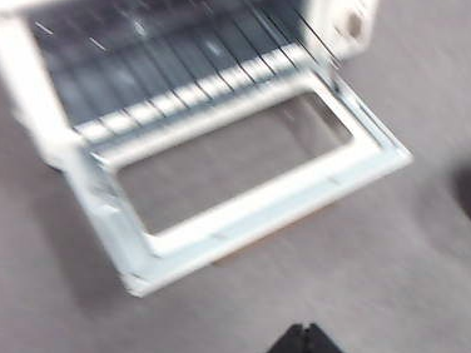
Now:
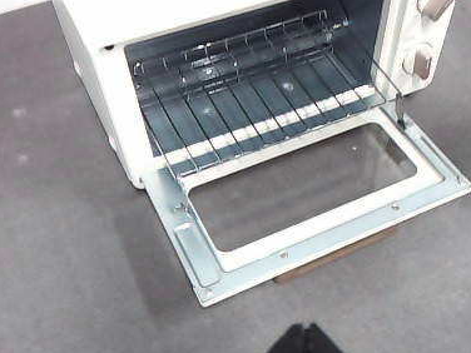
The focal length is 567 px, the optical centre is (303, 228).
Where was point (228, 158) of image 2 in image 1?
[153, 131]
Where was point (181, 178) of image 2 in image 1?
[101, 155]
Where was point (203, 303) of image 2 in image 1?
[135, 291]
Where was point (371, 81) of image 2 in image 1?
[302, 44]
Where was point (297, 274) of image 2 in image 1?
[236, 256]
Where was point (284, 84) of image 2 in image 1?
[209, 47]
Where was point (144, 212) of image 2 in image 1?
[63, 194]
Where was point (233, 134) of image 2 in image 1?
[157, 105]
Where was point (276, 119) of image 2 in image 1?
[202, 87]
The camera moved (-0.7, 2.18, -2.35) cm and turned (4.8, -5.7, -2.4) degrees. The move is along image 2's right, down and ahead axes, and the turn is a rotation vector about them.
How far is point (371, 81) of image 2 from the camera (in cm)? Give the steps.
Match in image 1: (302, 44)
Lens distortion: small
With the camera's turn undone = (302, 44) rotated by (-4.8, 5.7, 2.4) degrees = (365, 96)
Parallax in y = 96 - 81 = 15 px
Pixels from centre = 96 - 228 = -132 px
Depth = (focal length · move down - pixels from centre · move ahead) / parallax = (567 · 2.18 - (-132) · (-2.35)) / 15 = (1236.06 - 310.2) / 15 = 925.86 / 15 = 61.7 cm
